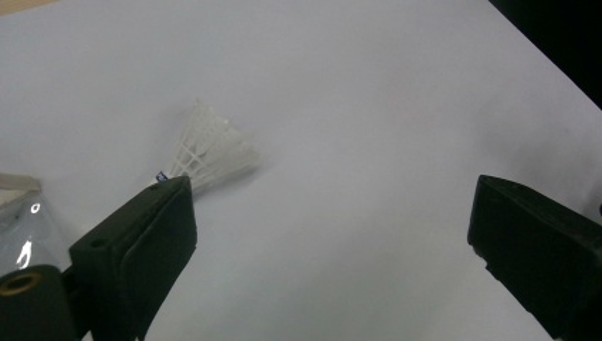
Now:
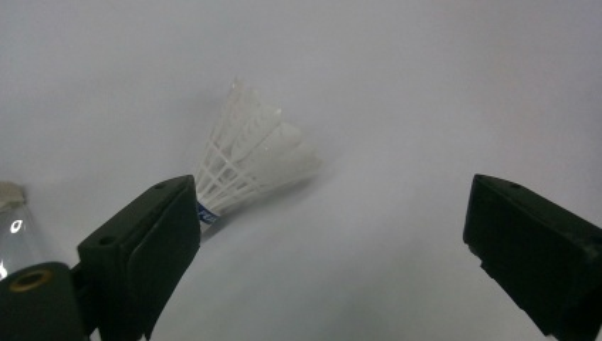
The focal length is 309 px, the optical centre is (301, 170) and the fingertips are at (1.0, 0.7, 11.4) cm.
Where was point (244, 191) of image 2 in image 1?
[206, 176]
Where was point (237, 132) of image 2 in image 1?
[199, 136]
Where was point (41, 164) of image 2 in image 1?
[50, 162]
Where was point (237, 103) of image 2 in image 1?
[199, 116]
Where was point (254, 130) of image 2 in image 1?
[211, 133]
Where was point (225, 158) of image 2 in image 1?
[191, 153]
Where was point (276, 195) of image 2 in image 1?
[230, 180]
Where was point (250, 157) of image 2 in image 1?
[209, 152]
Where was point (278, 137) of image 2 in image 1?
[227, 138]
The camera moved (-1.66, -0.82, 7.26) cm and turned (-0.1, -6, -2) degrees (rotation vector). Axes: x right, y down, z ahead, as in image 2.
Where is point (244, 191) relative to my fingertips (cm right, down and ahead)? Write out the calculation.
In image 1: (206, 176)
Lens distortion: small
Without the rotation = (206, 176) rotated by (0.1, 6, 2) degrees = (240, 173)
Shift in y = 173 - 191 = -18 px
Pixels from centre = 173 - 170 = 3 px
Depth = (focal length * move down - pixels from centre * move ahead) / shift = (309 * (-0.82) - 3 * 7.26) / (-18) = (-253.38 - 21.78) / (-18) = -275.16 / (-18) = 15.3 cm
Right of the camera = (x - centre x) * depth / focal length = (244 - 301) * 15.3 / 309 = -2.8 cm
Down from the camera = (y - centre y) * depth / focal length = (191 - 170) * 15.3 / 309 = 1.0 cm
From the fingertips = (right, down, depth) - fingertips = (-2.8, 1.0, 15.3) - (1.0, 0.7, 11.4) = (-3.8, 0.3, 3.9) cm
If I closed now, would that point be between the fingertips? no
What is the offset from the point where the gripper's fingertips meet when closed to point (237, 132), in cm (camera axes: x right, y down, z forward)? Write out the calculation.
In image 1: (199, 136)
Lens distortion: small
Without the rotation = (199, 136) rotated by (0.1, 6, 2) degrees = (235, 134)
Shift in x = 235 - 237 = -2 px, too small to triangulate
Depth ~ 13.8 cm
Right of the camera = (x - centre x) * depth / focal length = (237 - 301) * 13.8 / 309 = -2.9 cm
Down from the camera = (y - centre y) * depth / focal length = (132 - 170) * 13.8 / 309 = -1.7 cm
From the fingertips = (right, down, depth) - fingertips = (-2.9, -1.7, 13.8) - (1.0, 0.7, 11.4) = (-3.9, -2.4, 2.4) cm
If I closed now, would that point be between the fingertips? no
